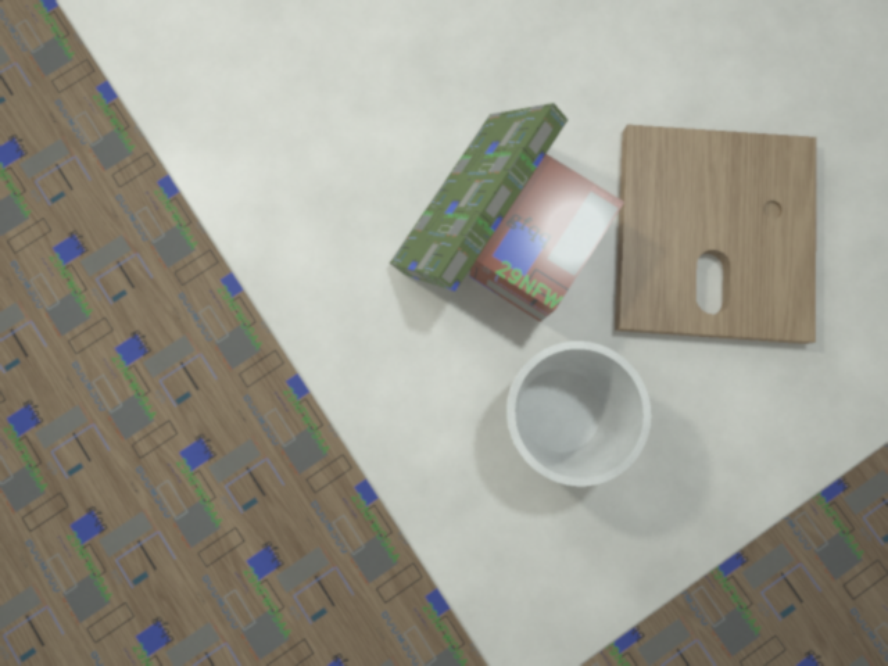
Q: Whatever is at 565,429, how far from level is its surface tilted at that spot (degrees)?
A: approx. 0 degrees
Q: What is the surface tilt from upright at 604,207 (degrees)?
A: approx. 90 degrees
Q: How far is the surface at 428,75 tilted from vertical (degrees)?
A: approx. 90 degrees
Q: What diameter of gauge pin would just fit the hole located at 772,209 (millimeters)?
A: approx. 14 mm
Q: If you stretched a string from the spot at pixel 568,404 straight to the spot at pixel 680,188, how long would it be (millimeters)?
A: approx. 182 mm
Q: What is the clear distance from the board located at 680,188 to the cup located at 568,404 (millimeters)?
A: approx. 35 mm
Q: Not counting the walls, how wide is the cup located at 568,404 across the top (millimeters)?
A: approx. 81 mm
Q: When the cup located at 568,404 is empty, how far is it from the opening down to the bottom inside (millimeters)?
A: approx. 63 mm
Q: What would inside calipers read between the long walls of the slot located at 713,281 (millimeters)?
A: approx. 25 mm
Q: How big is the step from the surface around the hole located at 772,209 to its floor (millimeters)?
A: approx. 3 mm
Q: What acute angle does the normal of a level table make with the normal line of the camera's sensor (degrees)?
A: approx. 6 degrees
